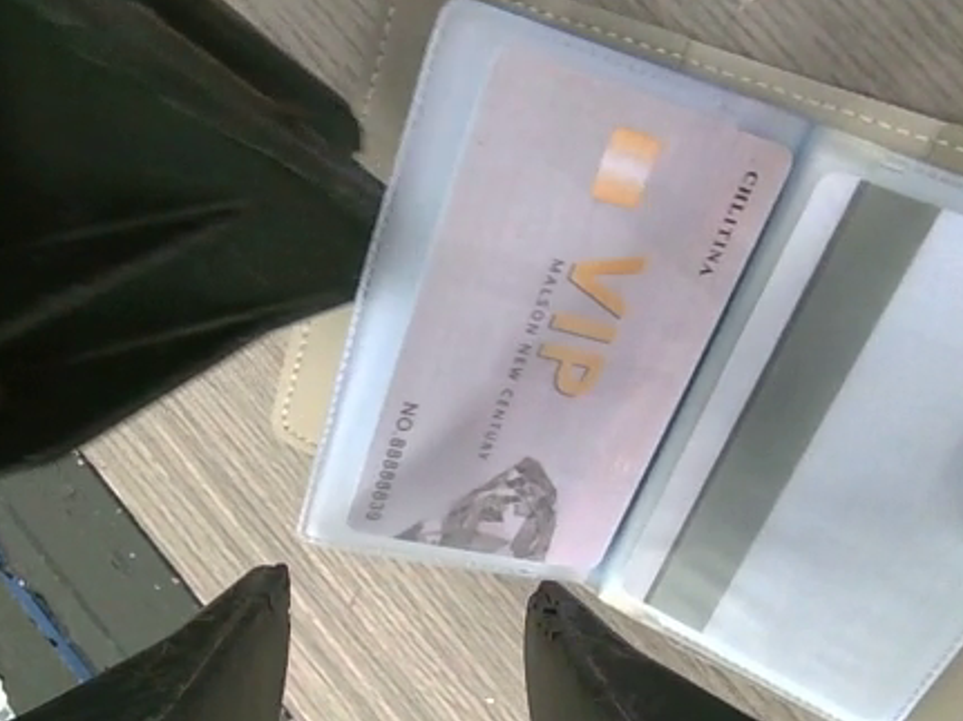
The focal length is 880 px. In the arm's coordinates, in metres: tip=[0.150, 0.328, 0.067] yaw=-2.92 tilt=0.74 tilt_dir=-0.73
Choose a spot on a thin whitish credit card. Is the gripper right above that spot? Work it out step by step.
Thin whitish credit card: pixel (606, 210)
Going straight down, the gripper lands at: (439, 566)
Error right in the image ~ 0.025 m
Error up in the image ~ 0.063 m
Image right, in the arm's axes = (cos(yaw), sin(yaw)) = (cos(-2.92), sin(-2.92)) = (-0.976, -0.220)
Image up, in the arm's axes = (-sin(yaw), cos(yaw)) = (0.220, -0.976)
Move = error right * image right + error up * image up = 0.025 * (-0.976, -0.220) + 0.063 * (0.220, -0.976) = (-0.011, -0.067) m
Target = tip + move = (0.150, 0.328) + (-0.011, -0.067) = (0.139, 0.261) m
Length of the move = sqrt((-0.011)**2 + (-0.067)**2) = 0.068 m
Lined up (within 0.02 m)? 0.068 >= 0.02, so no
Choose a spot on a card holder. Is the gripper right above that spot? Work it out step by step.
Card holder: pixel (725, 561)
Going straight down, the gripper lands at: (439, 566)
Error right in the image ~ 0.046 m
Error up in the image ~ 0.000 m
Image right, in the arm's axes = (cos(yaw), sin(yaw)) = (cos(-2.92), sin(-2.92)) = (-0.976, -0.220)
Image up, in the arm's axes = (-sin(yaw), cos(yaw)) = (0.220, -0.976)
Move = error right * image right + error up * image up = 0.046 * (-0.976, -0.220) + 0.000 * (0.220, -0.976) = (-0.045, -0.010) m
Target = tip + move = (0.150, 0.328) + (-0.045, -0.010) = (0.105, 0.318) m
Length of the move = sqrt((-0.045)**2 + (-0.010)**2) = 0.046 m
Lined up (within 0.02 m)? 0.046 >= 0.02, so no
